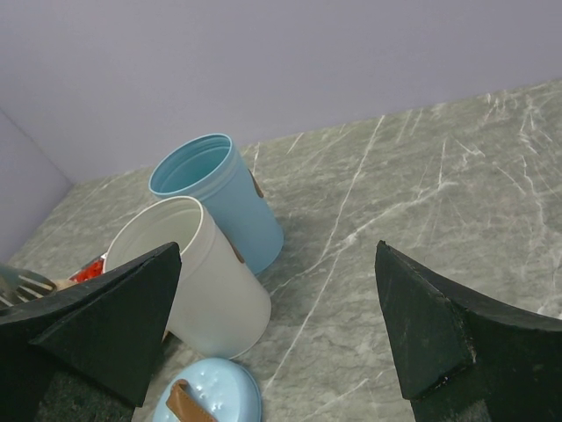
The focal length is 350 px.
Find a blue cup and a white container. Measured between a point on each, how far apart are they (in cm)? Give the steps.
Blue cup: at (207, 182), depth ≈ 36.0 cm
White container: at (221, 308), depth ≈ 33.2 cm
Difference across the image ≈ 12.5 cm
Depth difference = 36.0 - 33.2 = 2.8 cm
Total distance = √(difference across the image² + depth difference²) = √(12.5² + 2.8²) = 12.8 cm
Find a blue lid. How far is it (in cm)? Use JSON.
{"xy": [223, 387], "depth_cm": 32.4}
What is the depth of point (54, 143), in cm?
82.3
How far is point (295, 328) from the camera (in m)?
0.37
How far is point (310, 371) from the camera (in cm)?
33.3
